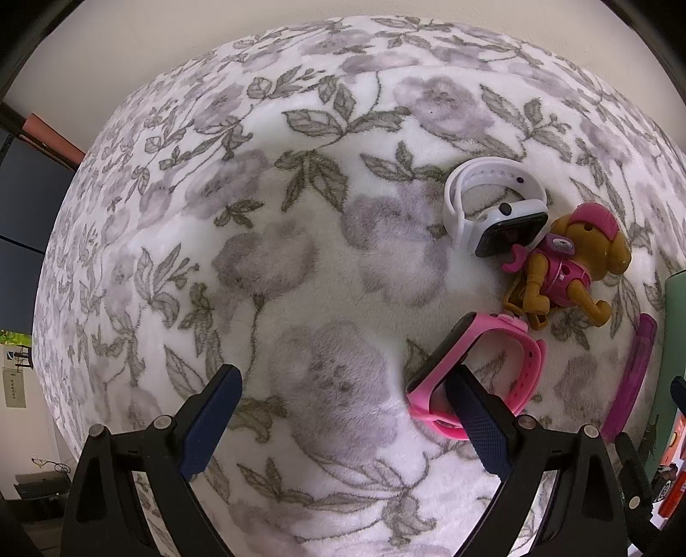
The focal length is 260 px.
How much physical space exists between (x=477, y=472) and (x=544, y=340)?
0.073m

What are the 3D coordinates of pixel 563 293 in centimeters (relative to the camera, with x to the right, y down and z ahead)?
(9.5, -0.1, 8.4)

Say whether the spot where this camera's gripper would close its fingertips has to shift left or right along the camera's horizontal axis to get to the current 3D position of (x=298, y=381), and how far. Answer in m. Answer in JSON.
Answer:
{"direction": "left", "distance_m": 0.021}

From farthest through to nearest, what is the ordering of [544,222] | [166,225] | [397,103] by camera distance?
[166,225]
[397,103]
[544,222]

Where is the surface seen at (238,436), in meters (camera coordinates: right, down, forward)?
(-0.058, 0.080, 0.125)

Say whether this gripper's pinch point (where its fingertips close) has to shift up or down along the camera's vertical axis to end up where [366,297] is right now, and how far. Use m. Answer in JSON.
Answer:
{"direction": "up", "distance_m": 0.033}

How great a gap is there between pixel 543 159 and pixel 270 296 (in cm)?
18.7

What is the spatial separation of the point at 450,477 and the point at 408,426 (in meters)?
0.037

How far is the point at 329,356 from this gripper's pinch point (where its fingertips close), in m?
0.011

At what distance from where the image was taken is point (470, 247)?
111mm

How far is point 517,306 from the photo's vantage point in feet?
0.335

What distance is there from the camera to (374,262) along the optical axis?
0.414 ft

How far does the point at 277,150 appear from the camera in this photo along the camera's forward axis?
0.154 metres

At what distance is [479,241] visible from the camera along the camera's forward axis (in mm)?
100

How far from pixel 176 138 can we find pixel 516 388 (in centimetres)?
33.5

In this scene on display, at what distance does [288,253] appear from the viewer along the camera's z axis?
137 millimetres

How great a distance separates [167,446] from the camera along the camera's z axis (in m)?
0.055

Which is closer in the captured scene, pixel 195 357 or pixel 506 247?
pixel 506 247

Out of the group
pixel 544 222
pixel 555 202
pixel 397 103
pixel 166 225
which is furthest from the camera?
pixel 166 225

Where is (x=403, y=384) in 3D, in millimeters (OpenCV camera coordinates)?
(28, 41, 113)

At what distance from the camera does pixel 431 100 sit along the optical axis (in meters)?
0.137

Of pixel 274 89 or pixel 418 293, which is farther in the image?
pixel 274 89

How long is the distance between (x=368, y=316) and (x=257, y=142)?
146 millimetres

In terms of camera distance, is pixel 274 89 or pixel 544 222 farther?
pixel 274 89

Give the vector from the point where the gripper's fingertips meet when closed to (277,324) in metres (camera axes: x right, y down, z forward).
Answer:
(-0.033, -0.019, 0.001)

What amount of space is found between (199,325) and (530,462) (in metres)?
0.169

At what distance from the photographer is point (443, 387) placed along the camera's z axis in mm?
108
